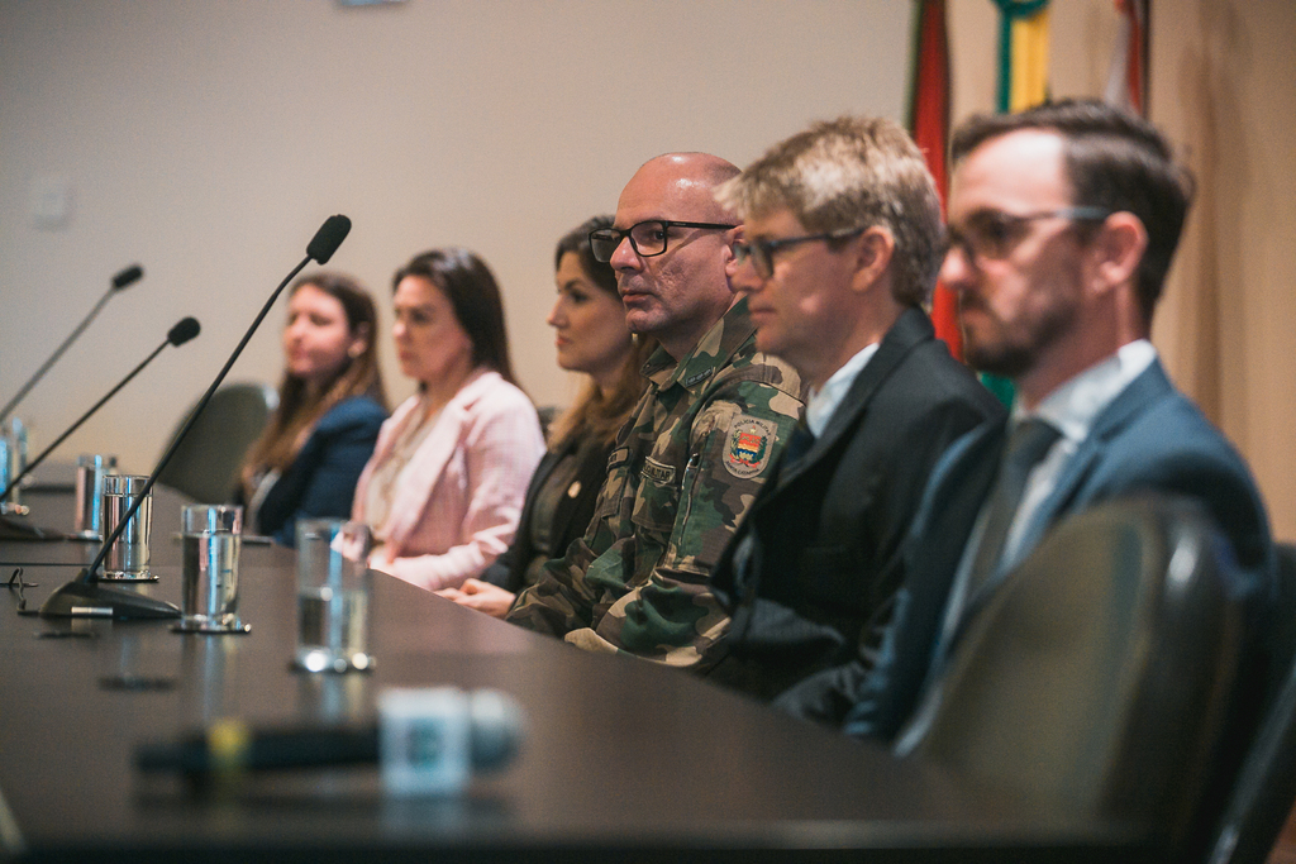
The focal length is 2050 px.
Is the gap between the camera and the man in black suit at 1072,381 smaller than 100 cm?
nope
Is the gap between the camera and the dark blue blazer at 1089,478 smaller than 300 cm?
yep
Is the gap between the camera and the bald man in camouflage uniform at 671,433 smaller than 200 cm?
nope
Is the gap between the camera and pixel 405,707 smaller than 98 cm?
nope
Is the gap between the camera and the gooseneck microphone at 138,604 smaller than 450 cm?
yep
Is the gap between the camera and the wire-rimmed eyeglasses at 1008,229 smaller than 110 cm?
nope
